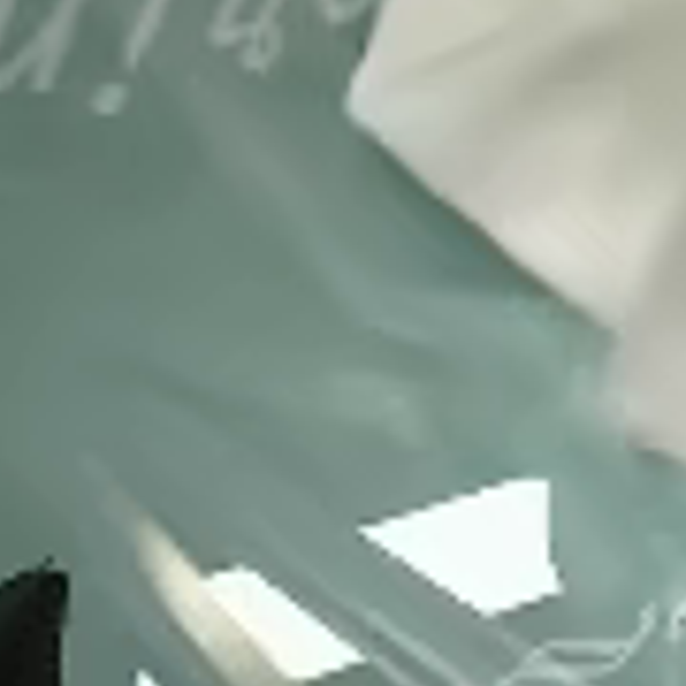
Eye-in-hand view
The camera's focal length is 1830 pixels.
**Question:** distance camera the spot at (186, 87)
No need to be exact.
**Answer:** From the viewpoint of this photo, the spot at (186, 87) is 0.21 meters away.

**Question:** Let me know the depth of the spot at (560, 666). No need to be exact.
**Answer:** The spot at (560, 666) sits 0.27 meters from the camera.

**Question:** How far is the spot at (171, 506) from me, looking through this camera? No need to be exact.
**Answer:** In camera coordinates, the spot at (171, 506) has a depth of 0.23 meters.

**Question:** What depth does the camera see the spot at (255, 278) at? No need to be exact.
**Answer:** In camera coordinates, the spot at (255, 278) has a depth of 0.22 meters.

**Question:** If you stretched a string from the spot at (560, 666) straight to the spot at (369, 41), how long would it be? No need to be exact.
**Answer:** Taking depth into account, the spot at (560, 666) and the spot at (369, 41) are 0.10 meters apart.

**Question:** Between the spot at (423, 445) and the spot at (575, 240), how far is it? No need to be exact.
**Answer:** The actual distance between the spot at (575, 240) and the spot at (423, 445) is close to 0.03 meters.

